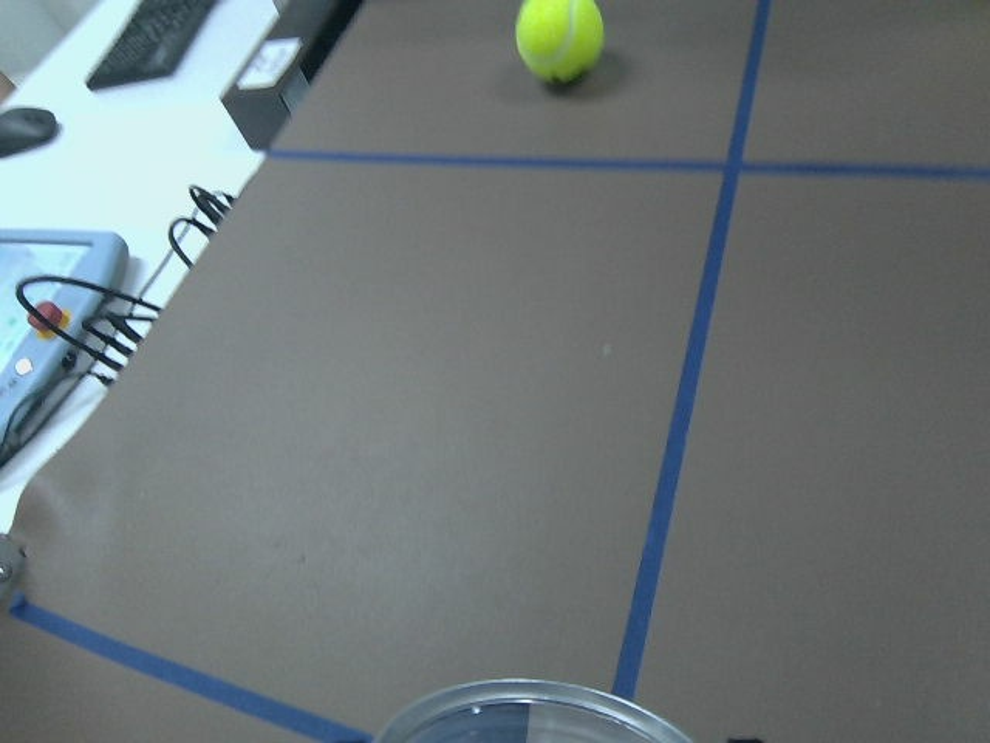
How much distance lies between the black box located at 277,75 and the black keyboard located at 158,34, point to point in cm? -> 39.6 centimeters
